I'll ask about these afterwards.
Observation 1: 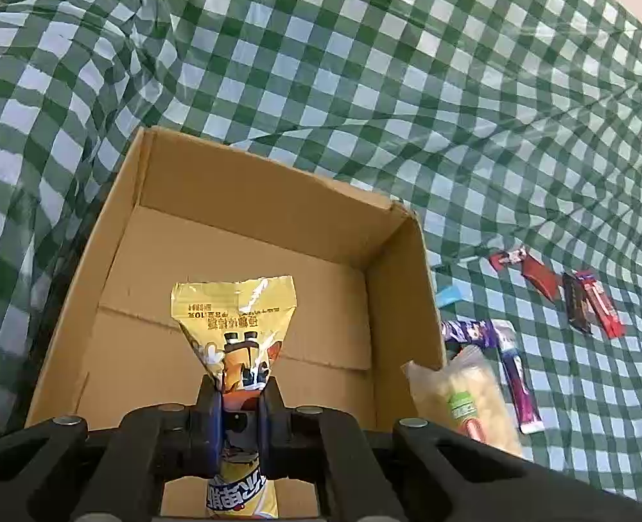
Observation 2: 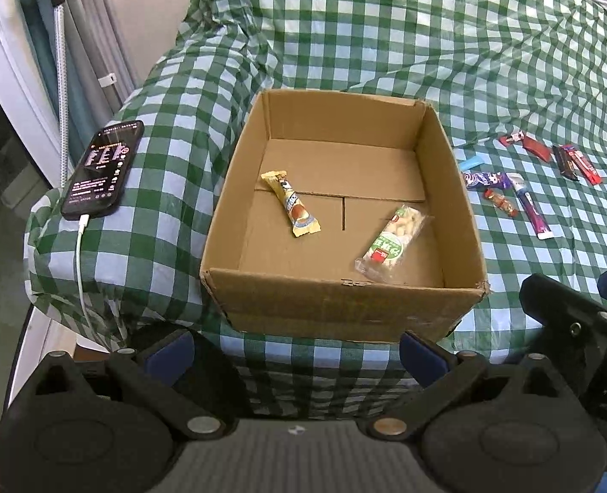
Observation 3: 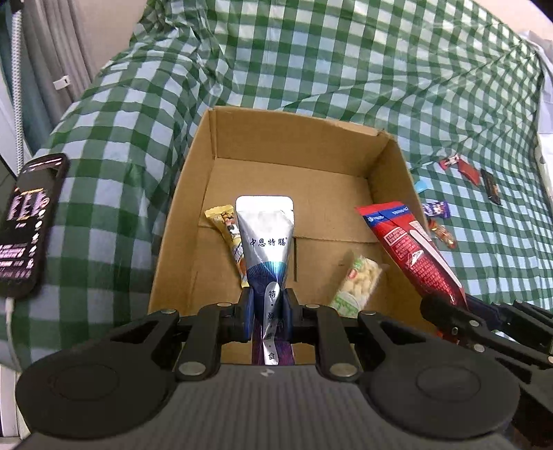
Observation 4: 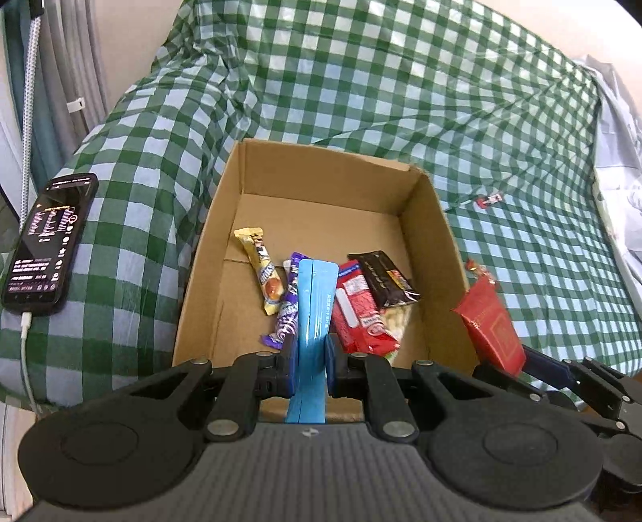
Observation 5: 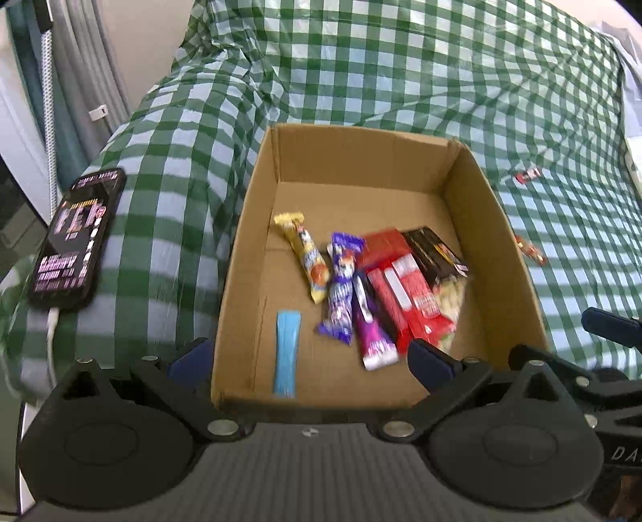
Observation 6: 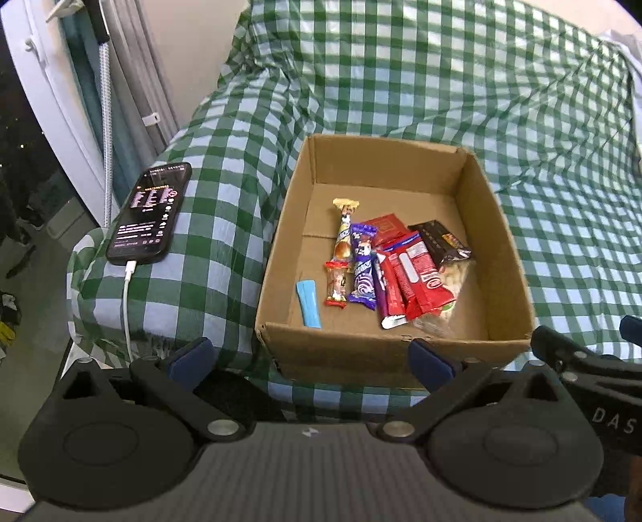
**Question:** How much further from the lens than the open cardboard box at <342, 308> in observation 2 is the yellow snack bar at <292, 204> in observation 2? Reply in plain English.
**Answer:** It's 11.7 centimetres farther away.

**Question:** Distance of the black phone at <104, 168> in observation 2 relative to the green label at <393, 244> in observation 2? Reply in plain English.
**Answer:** My estimate is 35.3 centimetres.

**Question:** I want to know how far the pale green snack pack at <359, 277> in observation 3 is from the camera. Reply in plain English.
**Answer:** Somewhere near 29.2 centimetres.

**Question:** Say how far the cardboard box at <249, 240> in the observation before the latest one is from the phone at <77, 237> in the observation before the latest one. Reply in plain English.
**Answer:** Straight line: 16.6 centimetres.

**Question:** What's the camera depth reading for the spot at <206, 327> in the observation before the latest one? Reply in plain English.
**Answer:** About 27.6 centimetres from the camera.

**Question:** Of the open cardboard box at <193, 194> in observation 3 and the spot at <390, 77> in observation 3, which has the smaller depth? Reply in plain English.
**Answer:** The open cardboard box at <193, 194> in observation 3 sits closer.

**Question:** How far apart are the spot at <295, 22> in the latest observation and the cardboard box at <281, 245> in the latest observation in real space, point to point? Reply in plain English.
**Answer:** I get 56.0 centimetres.

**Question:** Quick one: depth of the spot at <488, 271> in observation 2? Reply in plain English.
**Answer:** The depth is 40.3 centimetres.

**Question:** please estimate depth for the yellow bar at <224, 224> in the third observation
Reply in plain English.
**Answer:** Close to 30.9 centimetres.

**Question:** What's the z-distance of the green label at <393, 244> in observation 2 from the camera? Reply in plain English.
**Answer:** About 37.2 centimetres.

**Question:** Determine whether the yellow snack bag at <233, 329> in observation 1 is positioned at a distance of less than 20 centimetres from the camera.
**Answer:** yes

